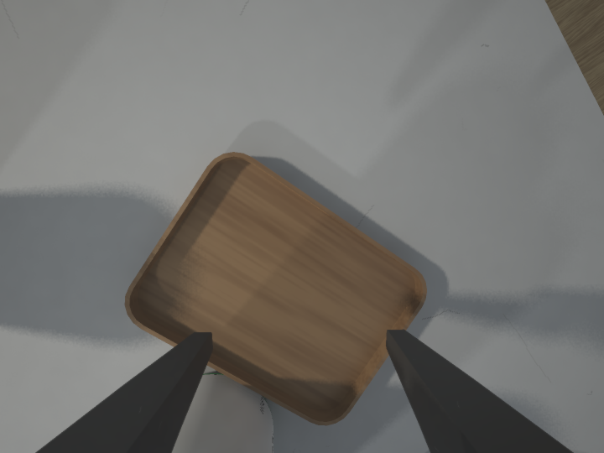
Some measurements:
Viewed through the wrist-mounted camera, pixel (527, 367) is displaced vertically from the gripper's boresight by 71 mm down.
To line the gripper up with pixel (108, 234) in its own frame, it must move 25 mm up.
Along where the gripper points, the separation between its tips and pixel (537, 151) is 88 mm.
The approach-axis offset between the TCP and the tray @ (276, 289) is 64 mm.
Measured left/right from the fingertips, pixel (527, 367) sits 155 mm right.
